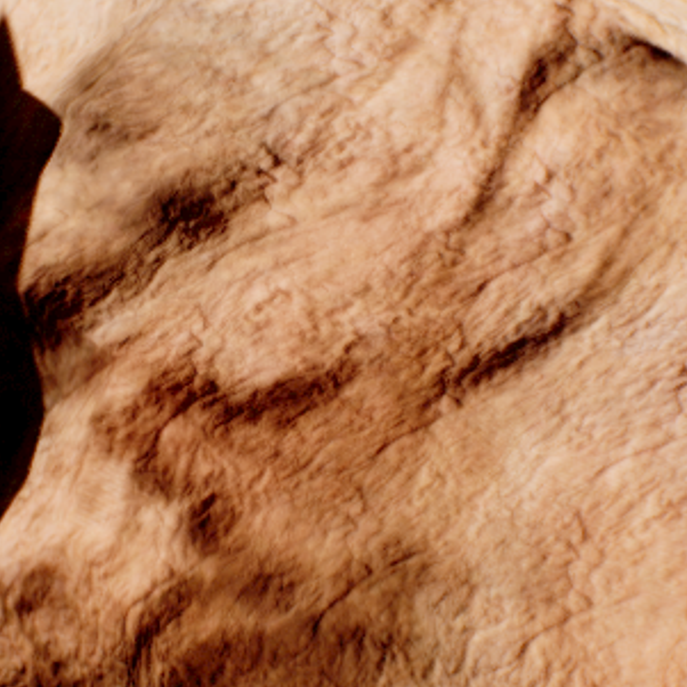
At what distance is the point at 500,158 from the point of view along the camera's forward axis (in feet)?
11.9

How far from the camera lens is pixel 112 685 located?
3.31m

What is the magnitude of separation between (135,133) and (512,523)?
2.64 metres

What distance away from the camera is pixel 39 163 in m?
3.87

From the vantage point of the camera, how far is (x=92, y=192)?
357cm

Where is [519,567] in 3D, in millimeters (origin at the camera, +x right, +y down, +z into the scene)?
(767, 1009, 3420)

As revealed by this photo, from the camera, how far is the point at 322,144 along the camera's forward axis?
11.8 ft

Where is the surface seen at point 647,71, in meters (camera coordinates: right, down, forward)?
(1.41, -1.29, 3.68)

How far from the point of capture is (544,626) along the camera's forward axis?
11.1 ft

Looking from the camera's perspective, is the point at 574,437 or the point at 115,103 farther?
the point at 115,103

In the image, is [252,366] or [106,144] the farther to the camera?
[106,144]

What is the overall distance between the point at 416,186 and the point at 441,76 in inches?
22.8

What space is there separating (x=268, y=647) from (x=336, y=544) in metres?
0.55

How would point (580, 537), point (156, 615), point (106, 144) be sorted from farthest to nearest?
point (106, 144)
point (580, 537)
point (156, 615)

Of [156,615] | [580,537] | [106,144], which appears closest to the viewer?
[156,615]

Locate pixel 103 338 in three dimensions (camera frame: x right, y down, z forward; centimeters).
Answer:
(-116, -2, 337)

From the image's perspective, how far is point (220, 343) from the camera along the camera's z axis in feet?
11.1

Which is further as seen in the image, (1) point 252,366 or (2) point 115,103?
(2) point 115,103

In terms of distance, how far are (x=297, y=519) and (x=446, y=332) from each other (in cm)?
111

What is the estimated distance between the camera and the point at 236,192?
3539 millimetres

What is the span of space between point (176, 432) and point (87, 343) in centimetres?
62

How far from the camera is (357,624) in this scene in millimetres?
3399

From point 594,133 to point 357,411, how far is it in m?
1.74
